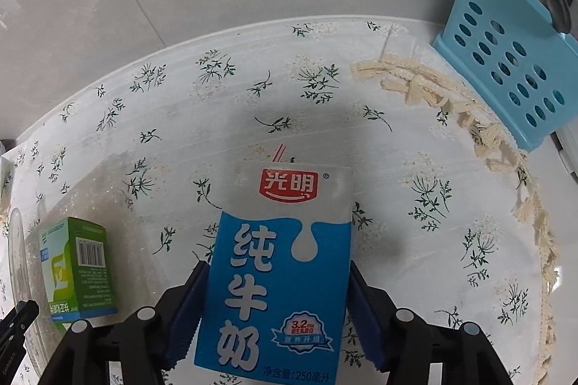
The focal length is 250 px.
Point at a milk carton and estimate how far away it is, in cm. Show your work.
Location: (278, 264)
Edges: (209, 261), (348, 281)
Size in pixels = sqrt((348 - 209)^2 + (281 - 261)^2) = 140 px
Real size: about 6.1 cm
Distance = focal length * real size / size in pixels = 250 * 6.1 / 140 = 10.9 cm
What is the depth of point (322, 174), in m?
0.121
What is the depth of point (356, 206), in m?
0.160
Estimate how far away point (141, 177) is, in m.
0.185
